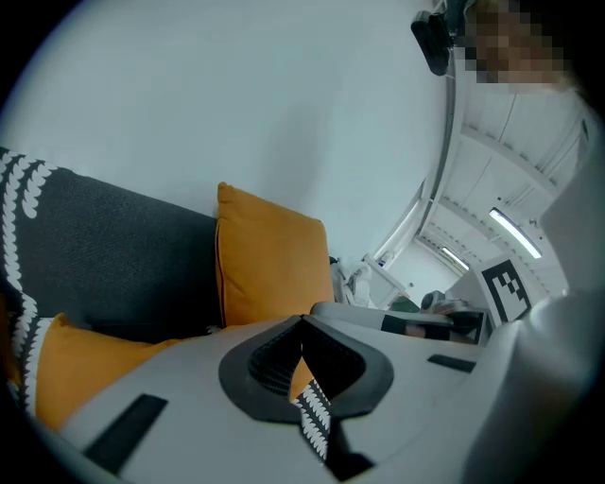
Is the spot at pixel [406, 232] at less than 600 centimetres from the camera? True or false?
true
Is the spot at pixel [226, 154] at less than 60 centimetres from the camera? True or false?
true
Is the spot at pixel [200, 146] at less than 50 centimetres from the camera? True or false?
true
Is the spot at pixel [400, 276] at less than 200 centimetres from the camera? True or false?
false
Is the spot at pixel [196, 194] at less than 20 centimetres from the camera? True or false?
false
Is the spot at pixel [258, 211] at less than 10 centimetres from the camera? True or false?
false
